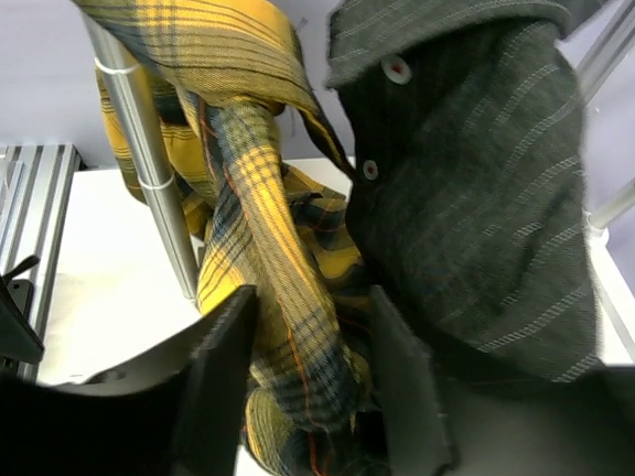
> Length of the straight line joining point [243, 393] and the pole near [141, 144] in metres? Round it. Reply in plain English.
Roughly 0.18 metres in a straight line.
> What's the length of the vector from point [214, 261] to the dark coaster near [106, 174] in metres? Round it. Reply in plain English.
I can't spot any dark coaster.
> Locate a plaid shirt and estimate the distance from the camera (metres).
[257, 188], 0.12 metres
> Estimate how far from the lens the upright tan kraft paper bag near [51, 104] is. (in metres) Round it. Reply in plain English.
No upright tan kraft paper bag in view, so I can't say.
